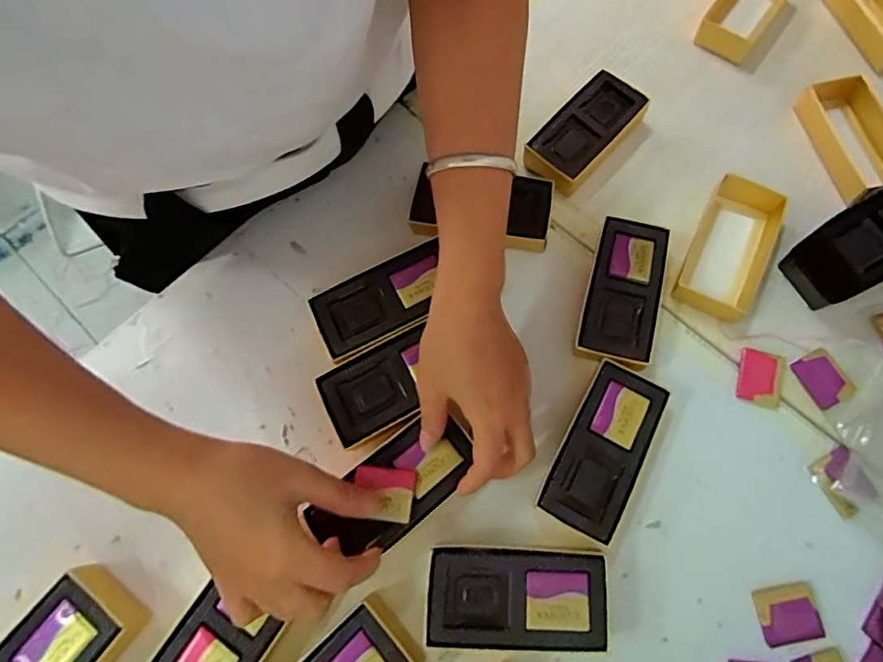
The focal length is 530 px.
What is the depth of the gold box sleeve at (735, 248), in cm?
44.6
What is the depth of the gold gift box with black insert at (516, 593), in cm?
34.6
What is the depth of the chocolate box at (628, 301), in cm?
42.2
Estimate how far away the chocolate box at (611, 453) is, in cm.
38.1
